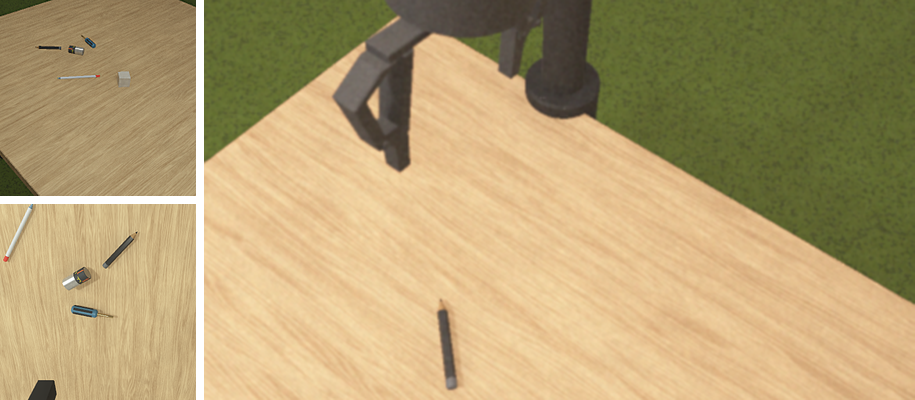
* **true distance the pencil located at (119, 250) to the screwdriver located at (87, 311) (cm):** 14
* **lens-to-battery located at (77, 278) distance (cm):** 40
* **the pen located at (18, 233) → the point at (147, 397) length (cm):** 47
